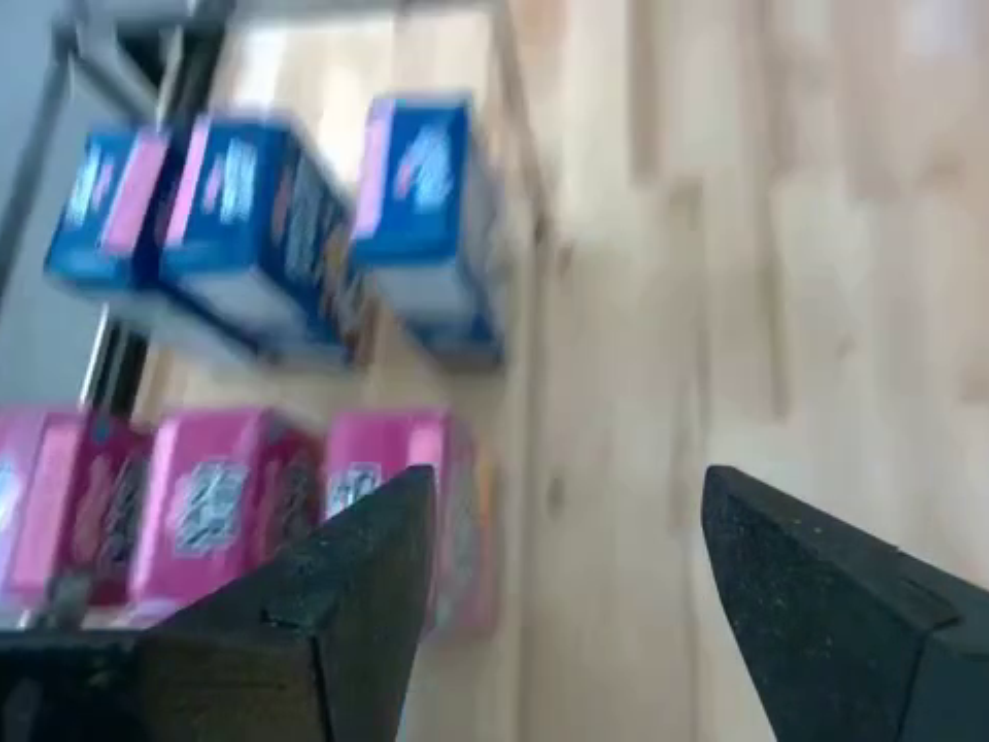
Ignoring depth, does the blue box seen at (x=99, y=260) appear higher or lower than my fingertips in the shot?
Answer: higher
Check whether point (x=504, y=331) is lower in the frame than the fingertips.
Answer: no
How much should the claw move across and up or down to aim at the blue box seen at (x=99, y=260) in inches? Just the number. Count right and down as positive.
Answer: (-6.8, -0.4)
